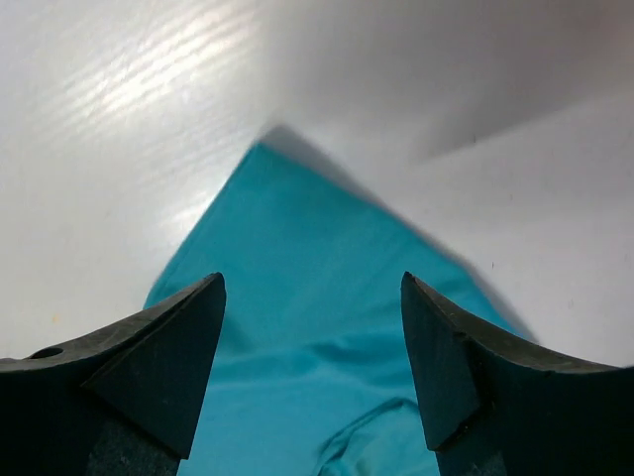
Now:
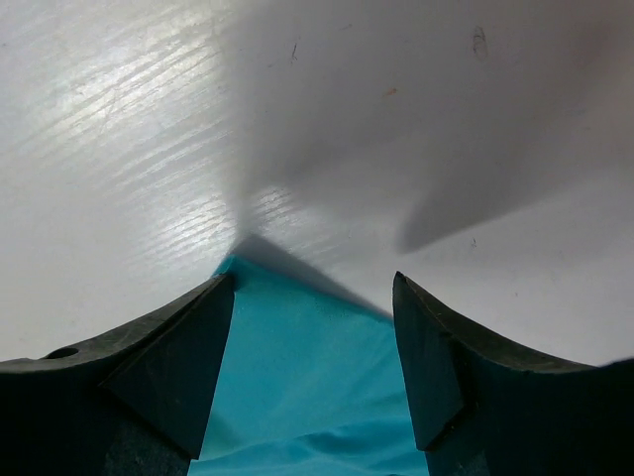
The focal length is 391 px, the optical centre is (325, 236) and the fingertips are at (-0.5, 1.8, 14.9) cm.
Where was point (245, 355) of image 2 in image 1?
[261, 250]
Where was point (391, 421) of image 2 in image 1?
[394, 334]
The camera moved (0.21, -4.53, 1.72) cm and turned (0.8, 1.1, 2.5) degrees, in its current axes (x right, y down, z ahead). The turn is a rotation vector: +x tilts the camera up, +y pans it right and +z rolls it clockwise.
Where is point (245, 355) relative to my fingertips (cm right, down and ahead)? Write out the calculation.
In image 1: (261, 250)
Lens distortion: small
Corrected for the turn = (261, 250) rotated by (-0.8, -1.1, -2.5) degrees = (254, 258)
Shift in y = 258 - 355 = -97 px
Pixels from centre = 258 - 236 = 22 px
Depth = (focal length * move down - pixels from centre * move ahead) / shift = (391 * (-4.53) - 22 * 1.72) / (-97) = (-1771.23 - 37.84) / (-97) = -1809.07 / (-97) = 18.7 cm
Right of the camera = (x - centre x) * depth / focal length = (245 - 325) * 18.7 / 391 = -3.8 cm
Down from the camera = (y - centre y) * depth / focal length = (355 - 236) * 18.7 / 391 = 5.7 cm
Offset = (right, down, depth) - fingertips = (-3.8, 5.7, 18.7) - (-0.5, 1.8, 14.9) = (-3.3, 3.9, 3.8) cm
Between the fingers? no
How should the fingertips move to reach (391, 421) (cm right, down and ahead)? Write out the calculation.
In image 1: (394, 334)
Lens distortion: small
Corrected for the turn = (394, 334) rotated by (-0.8, -1.1, -2.5) degrees = (391, 337)
Shift in y = 337 - 421 = -84 px
Pixels from centre = 337 - 236 = 101 px
Depth = (focal length * move down - pixels from centre * move ahead) / shift = (391 * (-4.53) - 101 * 1.72) / (-84) = (-1771.23 - 173.72) / (-84) = -1944.95 / (-84) = 23.2 cm
Right of the camera ~ 4.0 cm
Down from the camera ~ 11.1 cm
Offset = (right, down, depth) - fingertips = (4.0, 11.1, 23.2) - (-0.5, 1.8, 14.9) = (4.5, 9.3, 8.3) cm
Between the fingers? no
